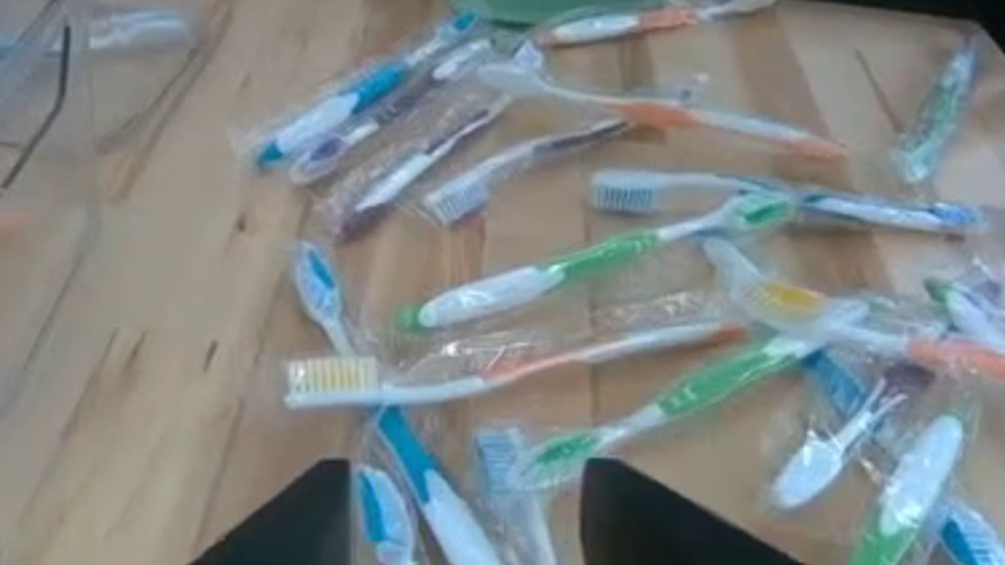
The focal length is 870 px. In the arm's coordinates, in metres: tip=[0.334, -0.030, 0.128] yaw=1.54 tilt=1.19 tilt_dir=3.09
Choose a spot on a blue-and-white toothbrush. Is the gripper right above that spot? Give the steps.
Blue-and-white toothbrush: at (376, 84)
Where the gripper would land: below the picture
Offset right in the picture ≈ -0.019 m
Offset up in the picture ≈ 0.355 m
Picture right, in the arm's axes = (cos(yaw), sin(yaw)) = (cos(1.54), sin(1.54)) = (0.031, 1.000)
Picture up, in the arm's axes = (-sin(yaw), cos(yaw)) = (-1.000, 0.031)
Move = offset right · picture right + offset up · picture up = -0.019 · (0.031, 1.000) + 0.355 · (-1.000, 0.031) = (-0.356, -0.008) m
New position = tip + move = (0.334, -0.030) + (-0.356, -0.008) = (-0.022, -0.038) m
Length of the move = √((-0.356)² + (-0.008)²) = 0.356 m
Lined up (within 0.02 m)? 0.356 ≥ 0.02, so no
